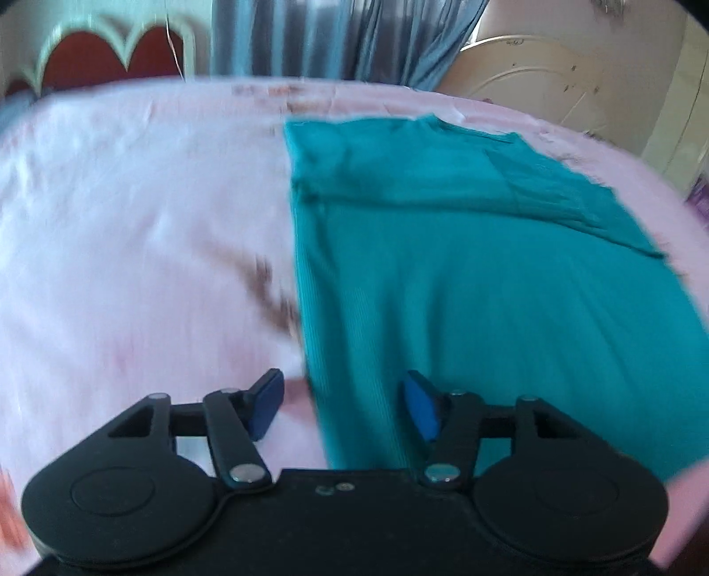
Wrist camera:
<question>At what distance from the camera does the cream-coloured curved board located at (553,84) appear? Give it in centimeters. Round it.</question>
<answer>Roughly 138 centimeters</answer>
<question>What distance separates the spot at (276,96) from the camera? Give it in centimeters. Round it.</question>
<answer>Roughly 42 centimeters</answer>
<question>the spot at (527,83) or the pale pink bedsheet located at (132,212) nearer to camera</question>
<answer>The pale pink bedsheet located at (132,212)</answer>
